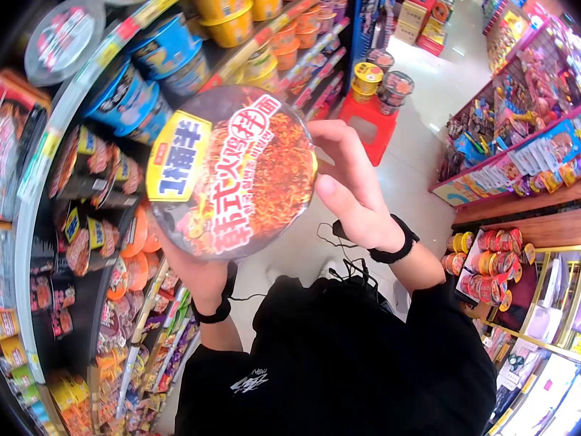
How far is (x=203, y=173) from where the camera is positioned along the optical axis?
0.169 m

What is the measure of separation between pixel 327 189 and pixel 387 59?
3.473 feet

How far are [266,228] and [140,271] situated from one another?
60.4 centimetres

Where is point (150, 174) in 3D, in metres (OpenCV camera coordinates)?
(-0.127, -0.040, 0.171)

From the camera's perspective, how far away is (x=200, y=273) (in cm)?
22.2

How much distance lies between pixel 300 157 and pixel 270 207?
0.043 m

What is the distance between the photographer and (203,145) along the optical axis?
16.8cm

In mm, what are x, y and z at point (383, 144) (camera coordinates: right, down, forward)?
(597, -484, 1309)

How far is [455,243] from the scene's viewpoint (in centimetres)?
116.1

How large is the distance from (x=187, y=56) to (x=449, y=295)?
0.623m

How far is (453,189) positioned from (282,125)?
1377 millimetres

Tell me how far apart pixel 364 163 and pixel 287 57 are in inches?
30.10

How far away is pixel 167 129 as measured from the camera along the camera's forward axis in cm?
16.9

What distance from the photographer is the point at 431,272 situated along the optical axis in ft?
0.972

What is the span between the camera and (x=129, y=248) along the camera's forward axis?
46.1 centimetres

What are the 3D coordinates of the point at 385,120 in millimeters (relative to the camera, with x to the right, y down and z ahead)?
(509, -534, 1049)

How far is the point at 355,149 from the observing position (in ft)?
0.554

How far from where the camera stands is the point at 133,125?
1.043 feet
